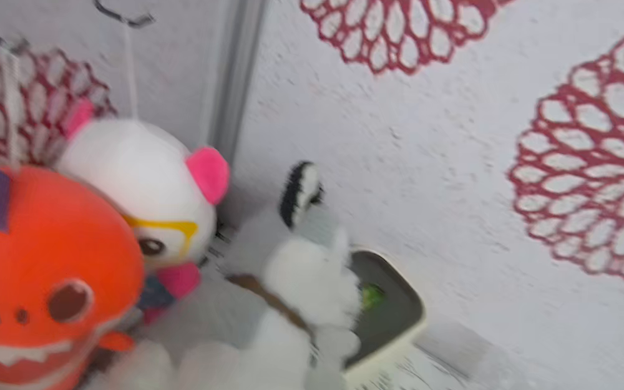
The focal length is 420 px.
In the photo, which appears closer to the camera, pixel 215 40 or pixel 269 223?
pixel 269 223

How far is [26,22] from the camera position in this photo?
264 mm

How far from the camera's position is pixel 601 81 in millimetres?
344

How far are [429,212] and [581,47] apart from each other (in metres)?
0.18

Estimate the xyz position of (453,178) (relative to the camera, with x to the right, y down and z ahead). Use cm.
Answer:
(14.0, -1.2, 42.4)

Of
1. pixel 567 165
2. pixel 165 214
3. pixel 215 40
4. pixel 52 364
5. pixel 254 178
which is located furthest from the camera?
pixel 254 178

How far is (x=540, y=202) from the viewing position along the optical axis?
1.300 feet

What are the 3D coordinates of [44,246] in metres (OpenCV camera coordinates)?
(-0.134, 0.025, 0.204)

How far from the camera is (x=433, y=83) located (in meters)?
0.40

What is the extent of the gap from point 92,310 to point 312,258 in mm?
140

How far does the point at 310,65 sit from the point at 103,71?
198mm

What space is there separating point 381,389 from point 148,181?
12.05 inches

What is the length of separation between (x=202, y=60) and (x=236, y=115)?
0.253ft

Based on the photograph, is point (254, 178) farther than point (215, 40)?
Yes

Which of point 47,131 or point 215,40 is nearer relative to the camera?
point 47,131

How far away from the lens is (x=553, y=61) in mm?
354

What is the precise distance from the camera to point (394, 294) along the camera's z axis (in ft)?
1.39

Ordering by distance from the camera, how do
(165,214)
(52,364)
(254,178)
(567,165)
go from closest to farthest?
(52,364), (165,214), (567,165), (254,178)

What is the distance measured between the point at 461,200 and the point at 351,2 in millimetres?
205

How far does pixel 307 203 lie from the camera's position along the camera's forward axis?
312 millimetres

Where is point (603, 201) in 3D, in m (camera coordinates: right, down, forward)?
(0.252, 0.007, 0.373)

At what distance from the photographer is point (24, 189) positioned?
0.689 ft

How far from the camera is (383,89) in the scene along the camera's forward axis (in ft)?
1.39
